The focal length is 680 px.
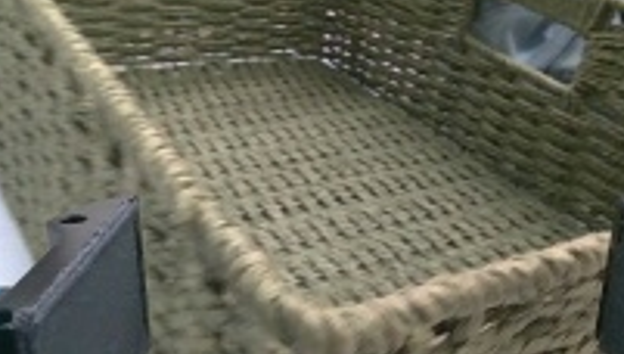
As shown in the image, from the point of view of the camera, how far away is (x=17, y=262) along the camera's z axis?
0.891 feet

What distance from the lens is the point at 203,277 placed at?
9.4 cm

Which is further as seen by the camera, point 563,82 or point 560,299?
point 563,82

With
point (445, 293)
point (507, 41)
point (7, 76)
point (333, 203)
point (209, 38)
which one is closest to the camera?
point (445, 293)

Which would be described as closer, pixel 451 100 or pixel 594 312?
pixel 594 312

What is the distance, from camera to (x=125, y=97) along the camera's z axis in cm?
13.4

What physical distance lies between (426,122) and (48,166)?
0.276 meters

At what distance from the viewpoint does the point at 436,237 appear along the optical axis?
319 mm

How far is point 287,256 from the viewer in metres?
0.294

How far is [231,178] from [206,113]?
0.248ft

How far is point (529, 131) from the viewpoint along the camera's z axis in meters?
0.364

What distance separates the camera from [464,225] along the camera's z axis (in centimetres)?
33.3

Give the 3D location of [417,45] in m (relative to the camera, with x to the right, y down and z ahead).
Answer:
(0.066, -0.082, 0.429)

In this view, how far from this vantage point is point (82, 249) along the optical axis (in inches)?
3.18

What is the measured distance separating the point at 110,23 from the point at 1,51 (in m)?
0.194

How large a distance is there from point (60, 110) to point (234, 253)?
0.099 meters

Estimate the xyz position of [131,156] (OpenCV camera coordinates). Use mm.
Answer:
(-31, -3, 117)

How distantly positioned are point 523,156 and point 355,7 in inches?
6.80

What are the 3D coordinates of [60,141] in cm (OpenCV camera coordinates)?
(-6.8, -0.9, 18.3)

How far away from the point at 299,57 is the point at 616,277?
423 mm

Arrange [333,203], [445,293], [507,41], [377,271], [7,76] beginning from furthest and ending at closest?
1. [507,41]
2. [333,203]
3. [377,271]
4. [7,76]
5. [445,293]

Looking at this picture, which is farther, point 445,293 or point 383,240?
point 383,240

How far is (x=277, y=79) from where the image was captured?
1.526 feet
